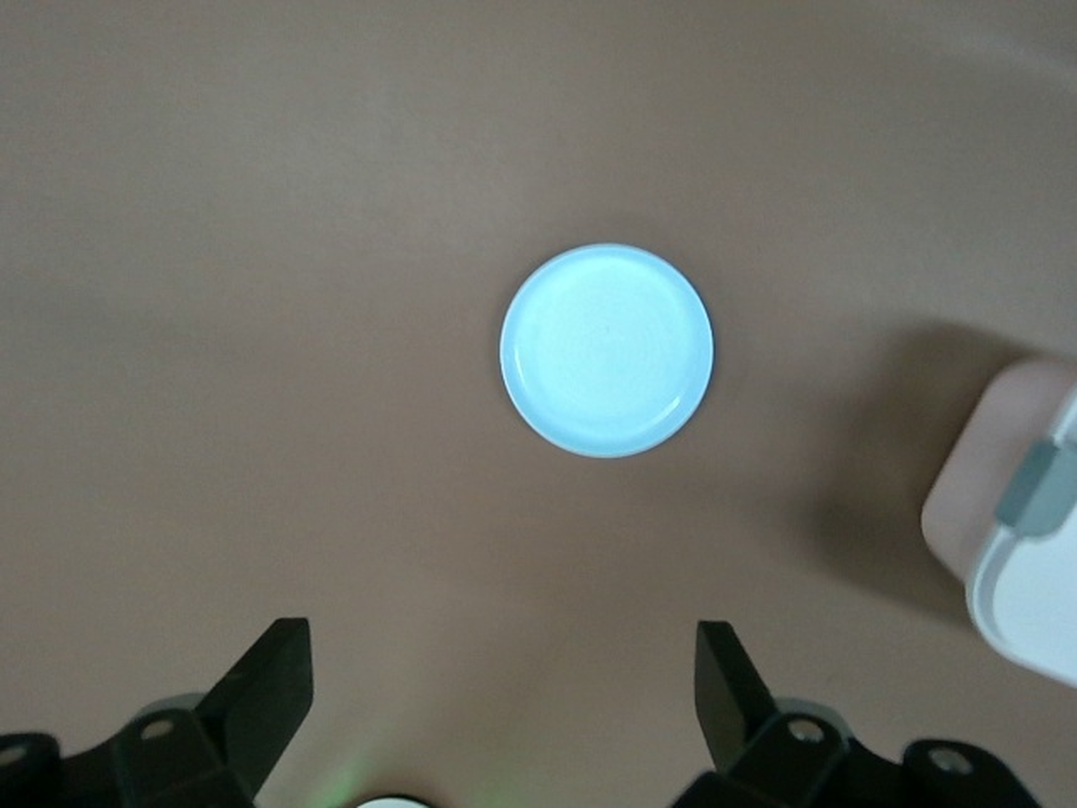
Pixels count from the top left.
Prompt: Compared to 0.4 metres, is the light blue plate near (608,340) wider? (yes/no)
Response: No.

